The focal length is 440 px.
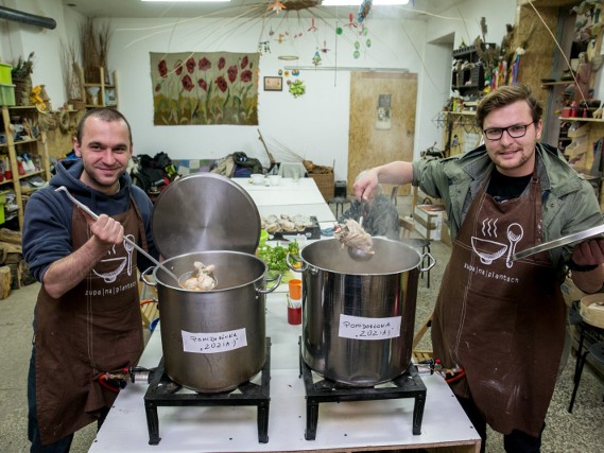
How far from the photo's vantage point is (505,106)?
1.50 m

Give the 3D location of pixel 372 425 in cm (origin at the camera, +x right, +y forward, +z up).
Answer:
(21, 131, -60)

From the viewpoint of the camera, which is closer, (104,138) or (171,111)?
(104,138)

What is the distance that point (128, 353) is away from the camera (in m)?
1.71

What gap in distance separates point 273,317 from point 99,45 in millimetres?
7201

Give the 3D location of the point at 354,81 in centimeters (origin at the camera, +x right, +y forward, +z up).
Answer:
(95, 799, 266)

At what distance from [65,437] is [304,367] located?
101cm

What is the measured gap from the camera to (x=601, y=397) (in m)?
2.88

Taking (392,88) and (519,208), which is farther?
(392,88)

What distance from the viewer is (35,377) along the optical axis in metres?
1.61

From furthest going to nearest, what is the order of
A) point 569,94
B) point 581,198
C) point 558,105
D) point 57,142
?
point 57,142, point 558,105, point 569,94, point 581,198

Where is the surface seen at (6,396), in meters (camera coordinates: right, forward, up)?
(-1.94, 2.89, -1.11)

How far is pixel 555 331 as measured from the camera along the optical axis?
62.4 inches

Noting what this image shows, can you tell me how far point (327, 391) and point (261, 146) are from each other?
7.36 m

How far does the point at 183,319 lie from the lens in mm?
1128

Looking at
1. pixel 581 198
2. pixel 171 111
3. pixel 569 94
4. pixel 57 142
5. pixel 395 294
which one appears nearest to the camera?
pixel 395 294

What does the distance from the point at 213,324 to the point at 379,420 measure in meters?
0.61

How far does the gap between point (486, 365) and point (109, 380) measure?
1.34 metres

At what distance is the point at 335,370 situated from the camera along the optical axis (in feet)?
4.00

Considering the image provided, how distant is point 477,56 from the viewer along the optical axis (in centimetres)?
567

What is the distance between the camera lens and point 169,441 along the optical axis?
1.25m

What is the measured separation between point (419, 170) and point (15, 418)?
2.77m

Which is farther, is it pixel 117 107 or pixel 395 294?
pixel 117 107
